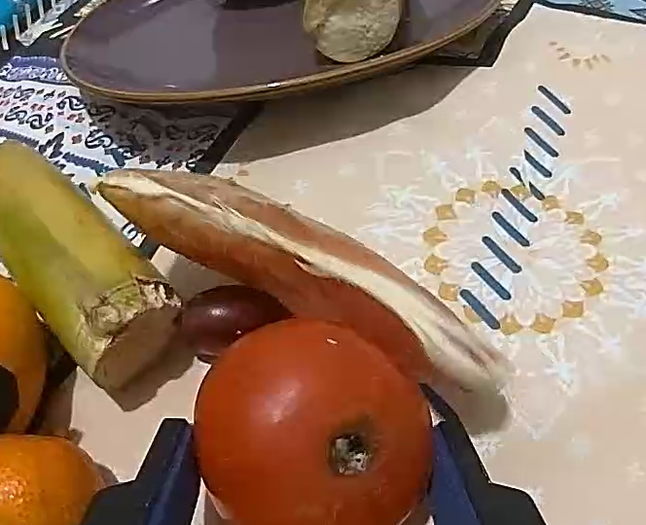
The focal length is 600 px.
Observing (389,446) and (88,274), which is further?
(88,274)

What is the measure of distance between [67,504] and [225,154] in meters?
0.131

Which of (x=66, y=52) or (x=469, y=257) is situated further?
(x=66, y=52)

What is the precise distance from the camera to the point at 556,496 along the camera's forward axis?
12.5 cm

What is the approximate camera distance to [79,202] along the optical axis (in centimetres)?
17.0

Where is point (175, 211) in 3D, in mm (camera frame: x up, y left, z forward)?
(12, 34, 138)

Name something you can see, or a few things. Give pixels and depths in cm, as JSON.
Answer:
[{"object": "tomato", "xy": [316, 456], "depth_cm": 9.9}]

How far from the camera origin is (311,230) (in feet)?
0.461

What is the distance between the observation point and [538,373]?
0.145 m

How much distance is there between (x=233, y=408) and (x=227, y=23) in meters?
0.208

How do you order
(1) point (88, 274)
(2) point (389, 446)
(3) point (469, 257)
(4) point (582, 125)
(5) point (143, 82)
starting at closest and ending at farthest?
(2) point (389, 446) < (1) point (88, 274) < (3) point (469, 257) < (4) point (582, 125) < (5) point (143, 82)

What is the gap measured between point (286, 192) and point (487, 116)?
0.075 m

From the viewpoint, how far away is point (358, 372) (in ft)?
0.347

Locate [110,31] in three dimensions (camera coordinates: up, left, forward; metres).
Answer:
(0.111, 0.100, 0.259)

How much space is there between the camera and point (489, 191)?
0.180 meters

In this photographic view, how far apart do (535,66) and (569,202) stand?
63mm

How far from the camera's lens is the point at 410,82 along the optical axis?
8.35 inches

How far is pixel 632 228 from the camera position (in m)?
0.166
